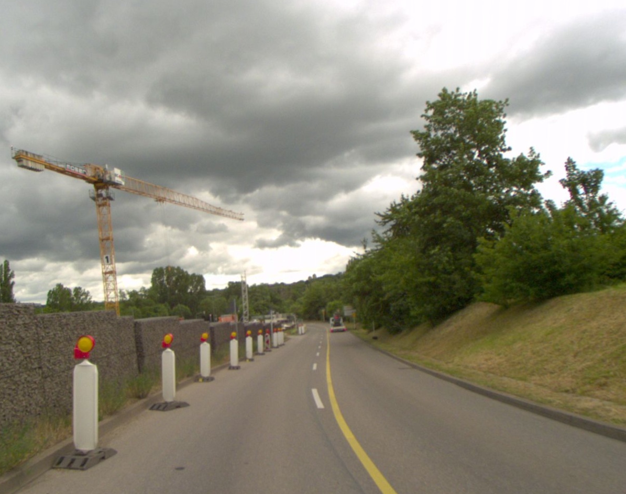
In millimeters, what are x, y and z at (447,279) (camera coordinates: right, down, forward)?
(7150, 1987, 27822)

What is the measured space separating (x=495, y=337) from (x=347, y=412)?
11.8 meters

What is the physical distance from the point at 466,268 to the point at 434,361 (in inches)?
350

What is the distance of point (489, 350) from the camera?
17606 mm

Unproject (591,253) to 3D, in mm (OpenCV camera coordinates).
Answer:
(9748, 438, 19050)

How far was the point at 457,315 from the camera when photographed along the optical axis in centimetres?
2748

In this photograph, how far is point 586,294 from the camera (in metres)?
19.8

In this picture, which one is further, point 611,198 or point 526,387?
point 611,198

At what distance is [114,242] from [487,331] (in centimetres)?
6050

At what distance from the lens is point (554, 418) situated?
323 inches

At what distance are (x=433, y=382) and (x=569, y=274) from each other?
832cm

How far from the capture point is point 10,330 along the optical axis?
6239mm

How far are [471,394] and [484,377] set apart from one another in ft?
10.4

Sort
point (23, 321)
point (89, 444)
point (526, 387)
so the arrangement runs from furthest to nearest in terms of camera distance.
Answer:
point (526, 387)
point (23, 321)
point (89, 444)

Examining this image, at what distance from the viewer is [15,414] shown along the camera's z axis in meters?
5.91

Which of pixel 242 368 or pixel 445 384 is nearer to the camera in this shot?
pixel 445 384

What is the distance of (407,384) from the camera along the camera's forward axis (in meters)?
13.5

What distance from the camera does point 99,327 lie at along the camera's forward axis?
9.74 m

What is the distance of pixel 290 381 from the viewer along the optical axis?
588 inches

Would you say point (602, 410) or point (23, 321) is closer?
point (23, 321)

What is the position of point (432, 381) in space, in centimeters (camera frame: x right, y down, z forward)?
(345, 404, 1430)

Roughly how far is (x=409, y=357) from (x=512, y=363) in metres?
8.62

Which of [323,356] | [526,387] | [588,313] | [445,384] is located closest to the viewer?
[526,387]
